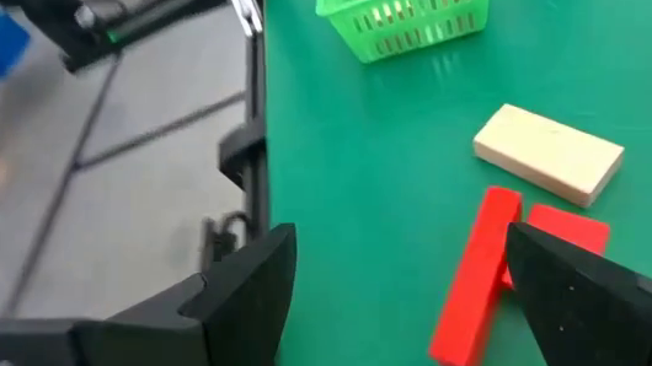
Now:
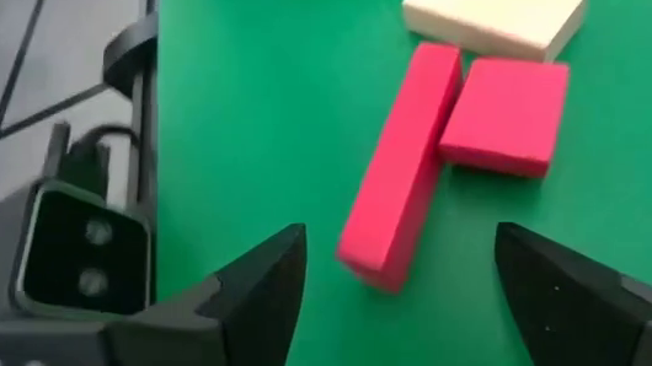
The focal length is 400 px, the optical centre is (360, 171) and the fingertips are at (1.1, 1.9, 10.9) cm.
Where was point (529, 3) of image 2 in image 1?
[576, 153]
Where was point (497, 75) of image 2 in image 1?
[551, 218]
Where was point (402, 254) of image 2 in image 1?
[479, 359]
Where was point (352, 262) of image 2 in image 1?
[441, 359]
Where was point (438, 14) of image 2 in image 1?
[502, 152]
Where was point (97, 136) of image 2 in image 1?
[226, 224]
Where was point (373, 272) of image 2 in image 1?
out of view
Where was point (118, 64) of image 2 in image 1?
[231, 159]
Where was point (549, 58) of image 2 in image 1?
[592, 199]
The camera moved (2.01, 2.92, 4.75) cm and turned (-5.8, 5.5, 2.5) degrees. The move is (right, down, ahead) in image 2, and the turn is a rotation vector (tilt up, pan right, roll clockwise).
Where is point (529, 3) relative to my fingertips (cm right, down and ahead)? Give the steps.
Same point in image 1: (576, 153)
Lens distortion: small
Corrected for the turn = (576, 153) rotated by (5.8, -5.5, -2.5) degrees = (529, 106)
Shift in y = 106 - 3 = 103 px
Pixels from centre = 106 - 171 = -65 px
Depth = (focal length * move down - pixels from centre * move ahead) / shift = (400 * 2.92 - (-65) * 4.75) / 103 = (1168 - (-308.75)) / 103 = 1476.75 / 103 = 14.3 cm
Right of the camera = (x - centre x) * depth / focal length = (529 - 360) * 14.3 / 400 = 6.0 cm
Down from the camera = (y - centre y) * depth / focal length = (3 - 171) * 14.3 / 400 = -6.0 cm
From the fingertips = (right, down, depth) - fingertips = (6.0, -6.0, 14.3) - (1.1, 1.9, 10.9) = (4.9, -7.9, 3.4) cm
Between the fingers? no
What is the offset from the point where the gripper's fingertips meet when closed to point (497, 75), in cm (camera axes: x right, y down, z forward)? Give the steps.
Same point in image 1: (551, 218)
Lens distortion: small
Corrected for the turn = (551, 218) rotated by (5.8, -5.5, -2.5) degrees = (506, 169)
Shift in y = 169 - 75 = 94 px
Pixels from centre = 169 - 171 = -2 px
Depth = (focal length * move down - pixels from centre * move ahead) / shift = (400 * 2.92 - (-2) * 4.75) / 94 = (1168 - (-9.5)) / 94 = 1177.5 / 94 = 12.5 cm
Right of the camera = (x - centre x) * depth / focal length = (497 - 360) * 12.5 / 400 = 4.3 cm
Down from the camera = (y - centre y) * depth / focal length = (75 - 171) * 12.5 / 400 = -3.0 cm
From the fingertips = (right, down, depth) - fingertips = (4.3, -3.0, 12.5) - (1.1, 1.9, 10.9) = (3.2, -4.9, 1.6) cm
Between the fingers? no
